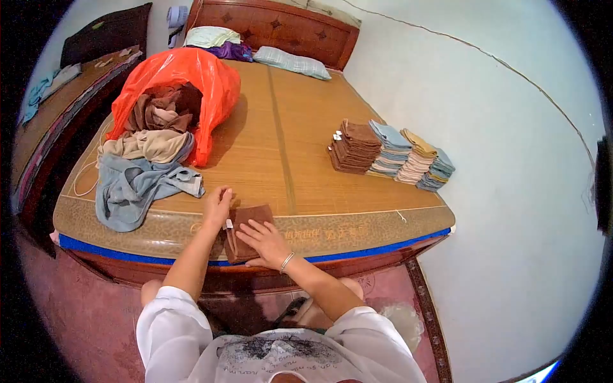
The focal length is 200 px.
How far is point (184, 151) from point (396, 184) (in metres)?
0.857

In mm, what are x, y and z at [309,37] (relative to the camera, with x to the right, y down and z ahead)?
(-25, -1526, 1590)

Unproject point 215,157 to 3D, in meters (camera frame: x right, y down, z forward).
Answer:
(-0.320, -0.095, 0.592)

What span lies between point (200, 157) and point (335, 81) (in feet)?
5.204

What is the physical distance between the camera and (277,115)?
89.7cm

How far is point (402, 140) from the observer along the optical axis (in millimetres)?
785

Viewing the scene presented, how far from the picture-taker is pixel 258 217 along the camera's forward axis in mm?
505

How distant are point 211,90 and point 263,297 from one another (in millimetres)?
837

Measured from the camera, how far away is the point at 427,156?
795 millimetres

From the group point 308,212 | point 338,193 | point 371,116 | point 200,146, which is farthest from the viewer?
point 371,116

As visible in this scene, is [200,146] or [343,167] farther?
[343,167]

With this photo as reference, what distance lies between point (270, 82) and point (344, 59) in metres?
1.186

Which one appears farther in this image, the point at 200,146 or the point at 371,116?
the point at 371,116

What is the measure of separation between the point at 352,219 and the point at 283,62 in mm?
1424

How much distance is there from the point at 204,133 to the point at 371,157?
61.3cm

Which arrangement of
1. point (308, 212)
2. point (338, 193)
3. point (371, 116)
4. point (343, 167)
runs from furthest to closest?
point (371, 116)
point (343, 167)
point (338, 193)
point (308, 212)

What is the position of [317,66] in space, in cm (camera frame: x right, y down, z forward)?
(5.2, -105.7, 150.9)

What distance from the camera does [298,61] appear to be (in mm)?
1446

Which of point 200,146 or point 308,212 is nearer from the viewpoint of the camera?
point 200,146

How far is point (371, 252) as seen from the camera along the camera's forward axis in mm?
613

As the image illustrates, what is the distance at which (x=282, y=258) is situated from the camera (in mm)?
421

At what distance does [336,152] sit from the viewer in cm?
78.0

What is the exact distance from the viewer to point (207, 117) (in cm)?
48.0
